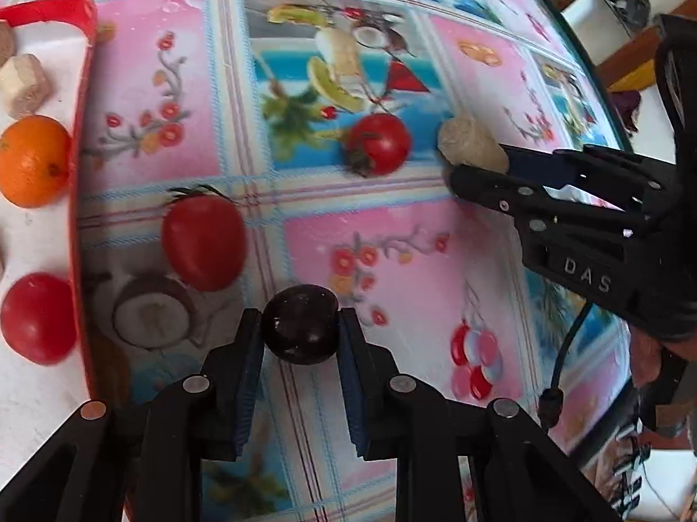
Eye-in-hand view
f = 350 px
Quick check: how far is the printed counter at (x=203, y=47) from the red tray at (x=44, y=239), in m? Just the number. 0.123
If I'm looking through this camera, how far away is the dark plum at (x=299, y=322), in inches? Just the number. 4.3
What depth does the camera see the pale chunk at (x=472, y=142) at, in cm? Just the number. 15.6
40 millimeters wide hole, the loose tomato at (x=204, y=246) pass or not yep
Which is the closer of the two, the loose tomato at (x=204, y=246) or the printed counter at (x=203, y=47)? loose tomato
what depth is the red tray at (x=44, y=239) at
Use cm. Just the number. 11.3
